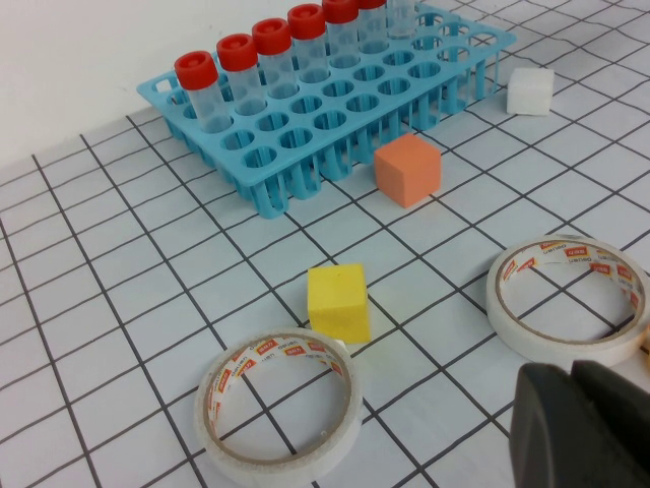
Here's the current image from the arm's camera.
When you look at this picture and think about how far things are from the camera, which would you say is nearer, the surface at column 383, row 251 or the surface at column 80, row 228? the surface at column 383, row 251
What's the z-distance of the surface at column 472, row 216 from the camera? 0.446 m
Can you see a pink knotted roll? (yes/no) no
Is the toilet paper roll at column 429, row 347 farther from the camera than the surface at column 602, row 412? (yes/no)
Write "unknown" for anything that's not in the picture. unknown
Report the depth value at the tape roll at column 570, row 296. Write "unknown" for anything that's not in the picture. 0.381 m
